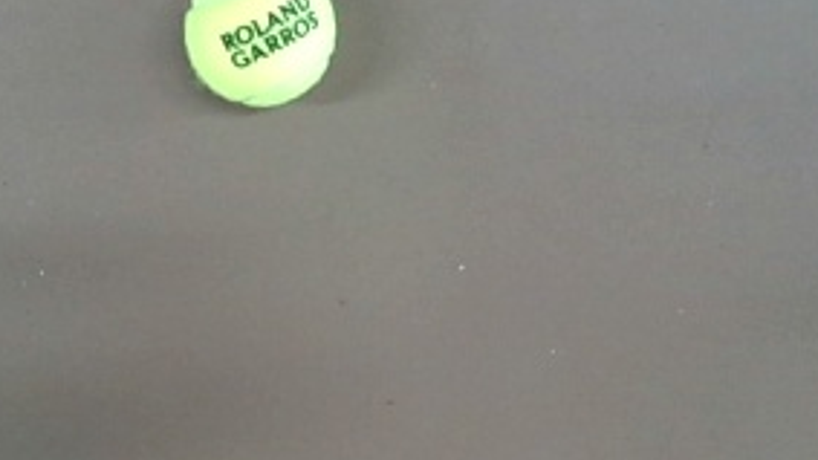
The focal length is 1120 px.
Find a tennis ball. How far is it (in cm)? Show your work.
Position in the image: (261, 18)
Endpoints: (186, 30), (333, 30)
Size in the image = 333 - 186 = 147 px
Real size: about 6.5 cm
Depth = focal length * real size / size in the image = 1120 * 6.5 / 147 = 49.5 cm
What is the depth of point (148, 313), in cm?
57.1
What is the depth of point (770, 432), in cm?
55.9
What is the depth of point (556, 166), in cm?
54.7
